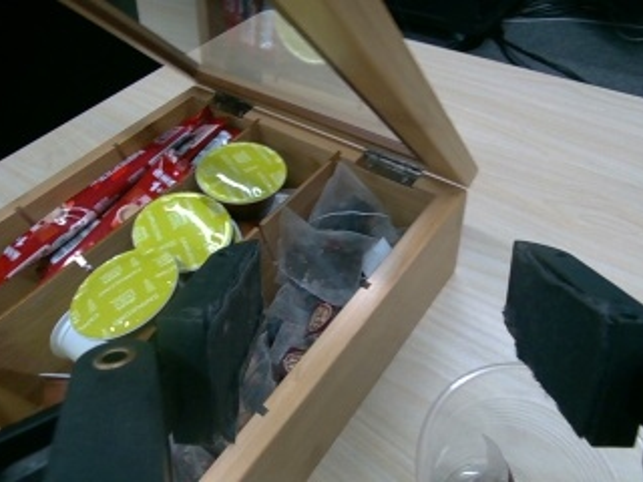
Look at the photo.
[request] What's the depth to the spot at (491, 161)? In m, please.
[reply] About 0.349 metres from the camera.
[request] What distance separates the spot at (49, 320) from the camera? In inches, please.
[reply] The depth is 9.3 inches.
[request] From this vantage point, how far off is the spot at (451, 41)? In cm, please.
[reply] It's 165.4 centimetres away.
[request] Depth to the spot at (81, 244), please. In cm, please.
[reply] Looks like 25.4 centimetres.
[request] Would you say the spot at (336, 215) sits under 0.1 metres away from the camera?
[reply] no
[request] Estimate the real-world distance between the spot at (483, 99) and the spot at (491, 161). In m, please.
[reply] Around 0.091 metres.
